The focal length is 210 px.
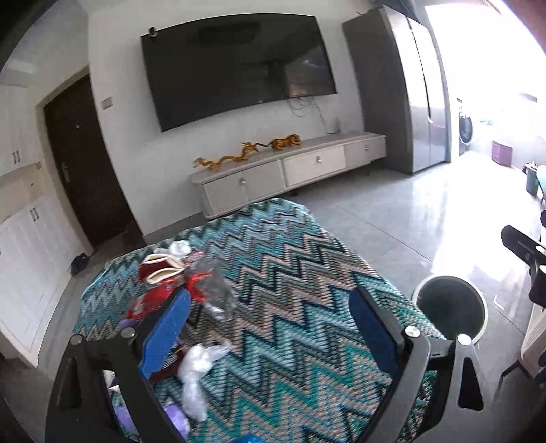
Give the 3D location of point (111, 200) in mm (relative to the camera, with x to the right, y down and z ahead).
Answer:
(-1775, -333, 1845)

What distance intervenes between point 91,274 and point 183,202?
1232 mm

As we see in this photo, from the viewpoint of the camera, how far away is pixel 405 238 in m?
1.011

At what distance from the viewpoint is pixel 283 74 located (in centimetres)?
141.5

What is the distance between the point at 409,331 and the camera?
0.063 metres

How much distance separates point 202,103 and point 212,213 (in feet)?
2.799

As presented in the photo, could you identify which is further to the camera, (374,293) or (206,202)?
(206,202)

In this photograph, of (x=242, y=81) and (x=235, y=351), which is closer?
(x=235, y=351)

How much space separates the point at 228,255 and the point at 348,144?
168.3cm

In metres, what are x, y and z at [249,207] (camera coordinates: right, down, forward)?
(-0.056, -0.060, 0.570)

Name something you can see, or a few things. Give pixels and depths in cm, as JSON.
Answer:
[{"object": "zigzag cloth", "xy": [290, 273], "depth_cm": 33.0}]

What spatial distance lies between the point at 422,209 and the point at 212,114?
1.700 metres

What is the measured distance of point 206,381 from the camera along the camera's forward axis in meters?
0.194

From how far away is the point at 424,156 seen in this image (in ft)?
5.423

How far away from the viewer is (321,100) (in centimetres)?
168.6

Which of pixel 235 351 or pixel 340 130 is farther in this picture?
pixel 340 130

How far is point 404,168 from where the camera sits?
1.733m

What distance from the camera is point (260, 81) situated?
1387mm
